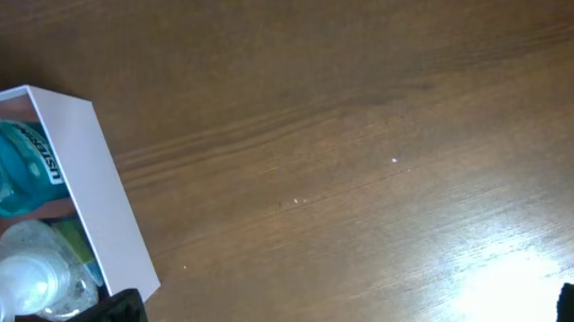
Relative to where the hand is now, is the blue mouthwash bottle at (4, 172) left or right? For alignment with the blue mouthwash bottle at (4, 172), the direction of travel is left.
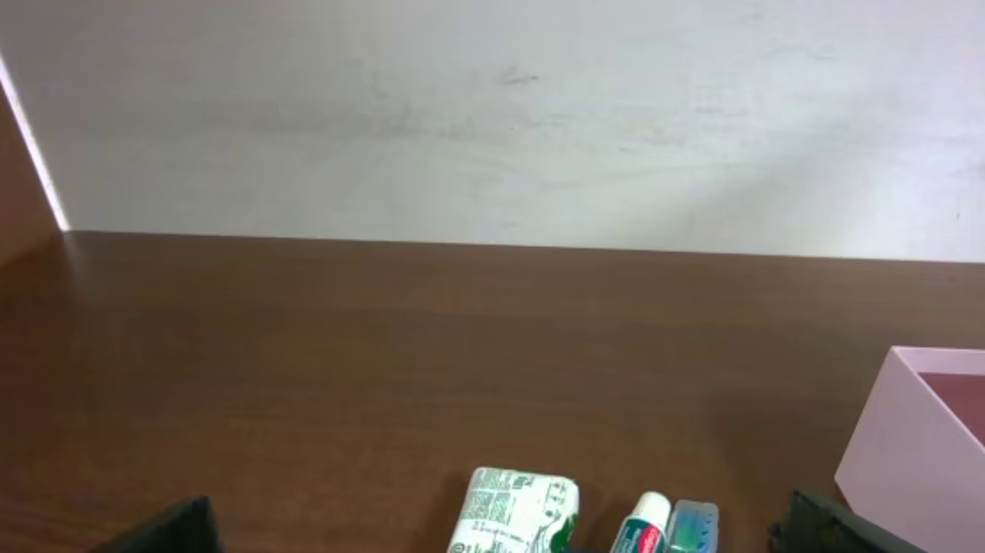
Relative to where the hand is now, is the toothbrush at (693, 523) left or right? For alignment with the toothbrush at (693, 523), the direction of travel is right.
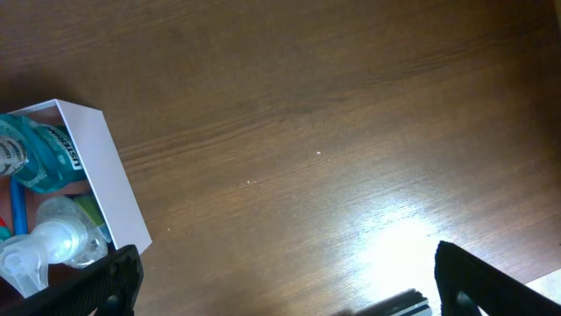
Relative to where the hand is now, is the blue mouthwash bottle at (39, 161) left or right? For alignment with the blue mouthwash bottle at (39, 161), the direction of travel is left.
